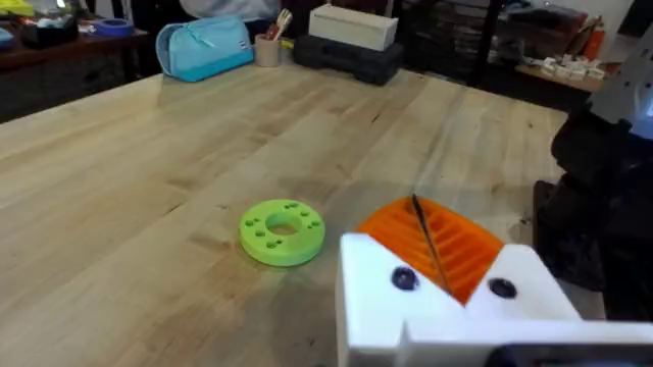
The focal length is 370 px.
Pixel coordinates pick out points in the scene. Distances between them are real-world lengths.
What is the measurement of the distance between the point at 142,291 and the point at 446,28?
1.445 m

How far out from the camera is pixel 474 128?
721 millimetres

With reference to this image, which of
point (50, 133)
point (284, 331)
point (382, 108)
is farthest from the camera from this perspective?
point (382, 108)

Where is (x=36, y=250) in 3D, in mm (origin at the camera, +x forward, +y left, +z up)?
(358, 277, -61)

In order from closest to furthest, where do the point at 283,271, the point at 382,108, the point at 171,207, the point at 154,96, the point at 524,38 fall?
the point at 283,271
the point at 171,207
the point at 154,96
the point at 382,108
the point at 524,38

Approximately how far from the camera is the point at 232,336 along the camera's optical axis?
31.1 cm

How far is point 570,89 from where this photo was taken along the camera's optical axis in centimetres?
142.0

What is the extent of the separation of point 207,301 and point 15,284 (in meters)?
0.166

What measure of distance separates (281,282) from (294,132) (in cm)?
31.9

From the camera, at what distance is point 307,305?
345 mm

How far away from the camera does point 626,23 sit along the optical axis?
5.228ft

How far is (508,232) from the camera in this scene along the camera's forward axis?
0.472 m

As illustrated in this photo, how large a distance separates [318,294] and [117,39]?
1.266 metres

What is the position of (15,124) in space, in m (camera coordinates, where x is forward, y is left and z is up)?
(0.534, 0.442, 0.090)

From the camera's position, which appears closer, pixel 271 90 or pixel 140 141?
pixel 140 141

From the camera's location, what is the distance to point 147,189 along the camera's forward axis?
0.453 meters

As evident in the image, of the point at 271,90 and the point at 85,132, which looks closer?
the point at 85,132

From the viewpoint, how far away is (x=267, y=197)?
46.9 centimetres

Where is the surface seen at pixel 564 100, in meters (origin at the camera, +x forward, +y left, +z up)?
(1.365, -0.886, 0.319)

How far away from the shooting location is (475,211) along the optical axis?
50.0 centimetres

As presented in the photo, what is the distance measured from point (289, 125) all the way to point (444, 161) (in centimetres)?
26.4

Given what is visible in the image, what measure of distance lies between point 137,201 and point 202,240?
4.08 inches
